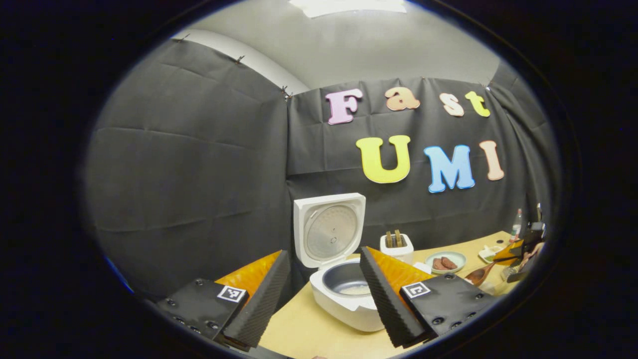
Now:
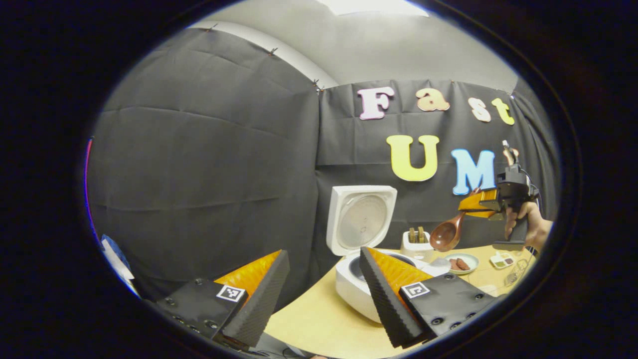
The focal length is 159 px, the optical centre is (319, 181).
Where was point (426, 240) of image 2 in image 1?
[405, 243]
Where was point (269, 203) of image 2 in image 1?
[241, 217]
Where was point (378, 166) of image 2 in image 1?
[349, 171]
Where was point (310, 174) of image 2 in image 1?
[281, 185]
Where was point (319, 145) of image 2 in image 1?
[288, 154]
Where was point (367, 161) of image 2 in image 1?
[338, 167]
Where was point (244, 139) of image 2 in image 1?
[210, 154]
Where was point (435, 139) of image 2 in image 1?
[406, 139]
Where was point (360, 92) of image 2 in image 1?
[328, 97]
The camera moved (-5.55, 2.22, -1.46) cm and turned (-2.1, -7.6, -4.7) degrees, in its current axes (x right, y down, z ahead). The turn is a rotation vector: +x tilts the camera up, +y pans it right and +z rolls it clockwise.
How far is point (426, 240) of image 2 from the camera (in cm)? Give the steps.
Same point in image 1: (405, 243)
Lens distortion: too large to triangulate
Depth: about 53.9 cm
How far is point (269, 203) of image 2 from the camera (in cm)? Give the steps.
Same point in image 1: (241, 217)
Lens distortion: too large to triangulate
Depth: about 84.1 cm
